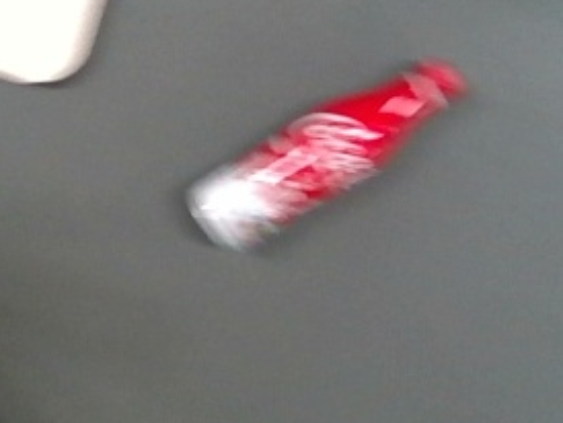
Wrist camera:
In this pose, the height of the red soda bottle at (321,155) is 1.1 inches.
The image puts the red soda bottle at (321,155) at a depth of 21.1 inches.
